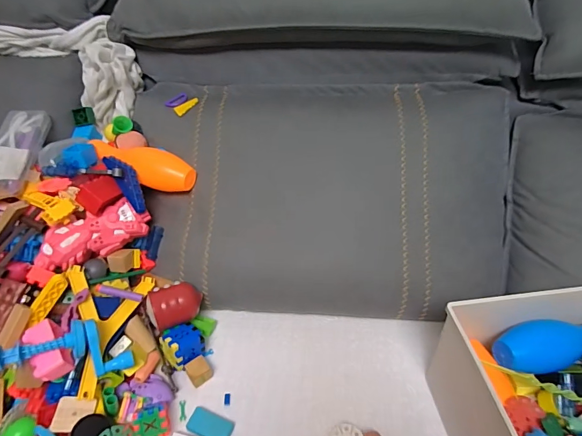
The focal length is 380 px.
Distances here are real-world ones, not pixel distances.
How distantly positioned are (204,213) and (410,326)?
1.326 feet

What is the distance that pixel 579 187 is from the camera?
0.648 meters

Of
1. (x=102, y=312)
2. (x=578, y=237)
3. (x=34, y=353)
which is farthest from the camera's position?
(x=578, y=237)

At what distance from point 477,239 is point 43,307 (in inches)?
27.04

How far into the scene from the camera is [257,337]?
64.4cm

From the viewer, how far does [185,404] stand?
552 mm

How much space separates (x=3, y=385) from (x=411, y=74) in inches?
31.32

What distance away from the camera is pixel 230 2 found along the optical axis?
631 millimetres

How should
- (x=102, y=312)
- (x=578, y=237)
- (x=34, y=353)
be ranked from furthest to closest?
(x=578, y=237)
(x=102, y=312)
(x=34, y=353)

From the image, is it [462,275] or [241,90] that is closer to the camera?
[462,275]

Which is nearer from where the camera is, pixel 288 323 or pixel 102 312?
pixel 102 312

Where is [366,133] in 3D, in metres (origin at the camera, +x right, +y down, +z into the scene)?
(0.131, -0.146, 0.652)

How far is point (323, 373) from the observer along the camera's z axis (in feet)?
1.957

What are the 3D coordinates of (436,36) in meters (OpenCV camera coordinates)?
(0.241, -0.301, 0.622)

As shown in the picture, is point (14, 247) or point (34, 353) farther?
point (14, 247)

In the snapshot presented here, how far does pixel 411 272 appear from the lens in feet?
1.982

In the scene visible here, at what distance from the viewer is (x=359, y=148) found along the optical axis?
648 millimetres

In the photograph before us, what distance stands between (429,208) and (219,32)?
47.2 cm

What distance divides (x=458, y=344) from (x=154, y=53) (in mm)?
705

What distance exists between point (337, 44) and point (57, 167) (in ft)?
1.690

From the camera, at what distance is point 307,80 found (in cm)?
68.3

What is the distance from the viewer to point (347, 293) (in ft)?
2.054

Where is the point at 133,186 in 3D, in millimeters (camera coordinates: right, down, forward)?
(-253, -50, 604)
